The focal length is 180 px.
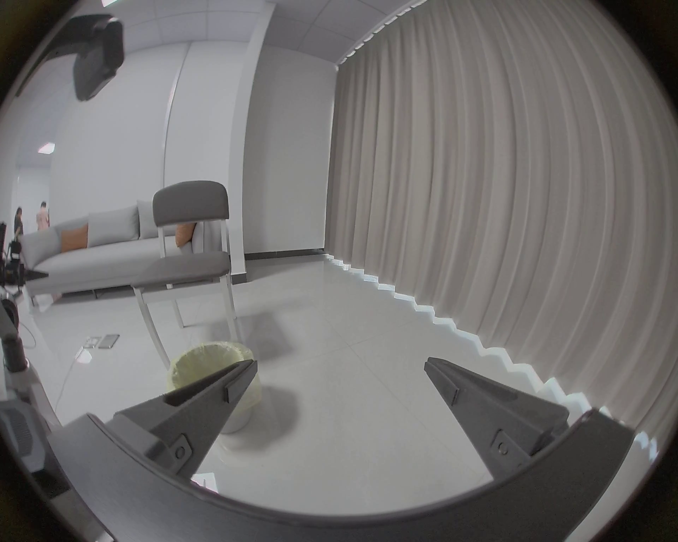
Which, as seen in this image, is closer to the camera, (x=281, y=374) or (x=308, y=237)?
(x=281, y=374)

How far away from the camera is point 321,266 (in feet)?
7.059

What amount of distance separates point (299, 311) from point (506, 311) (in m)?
1.248

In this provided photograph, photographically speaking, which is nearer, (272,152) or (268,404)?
(268,404)

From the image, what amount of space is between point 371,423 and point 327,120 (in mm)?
2998

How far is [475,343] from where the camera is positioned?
0.922 m

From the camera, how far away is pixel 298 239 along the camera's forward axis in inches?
94.64

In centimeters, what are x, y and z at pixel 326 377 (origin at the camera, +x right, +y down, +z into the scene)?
(-5.7, 44.7, 70.6)

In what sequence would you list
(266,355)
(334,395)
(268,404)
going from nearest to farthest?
(268,404)
(334,395)
(266,355)

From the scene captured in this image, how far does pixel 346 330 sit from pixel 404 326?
37.7cm

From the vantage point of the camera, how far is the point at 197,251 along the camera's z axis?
119.4 centimetres

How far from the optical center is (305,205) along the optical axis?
2.305 meters

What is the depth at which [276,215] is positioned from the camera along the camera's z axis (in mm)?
2158

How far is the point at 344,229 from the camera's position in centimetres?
212.8

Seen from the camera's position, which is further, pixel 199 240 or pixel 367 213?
pixel 367 213

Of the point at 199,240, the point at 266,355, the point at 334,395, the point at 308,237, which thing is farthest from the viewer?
the point at 308,237

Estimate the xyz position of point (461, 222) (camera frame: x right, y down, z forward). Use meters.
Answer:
(0.719, -0.289, 0.942)

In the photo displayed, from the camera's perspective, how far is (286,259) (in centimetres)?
230.9

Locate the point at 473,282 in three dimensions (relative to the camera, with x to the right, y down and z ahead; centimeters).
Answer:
(77.6, 6.6, 91.9)

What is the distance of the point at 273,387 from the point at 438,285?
3.836 feet

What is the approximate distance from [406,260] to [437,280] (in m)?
0.289

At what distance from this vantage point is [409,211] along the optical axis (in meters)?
1.308

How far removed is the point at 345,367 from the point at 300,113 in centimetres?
272.5
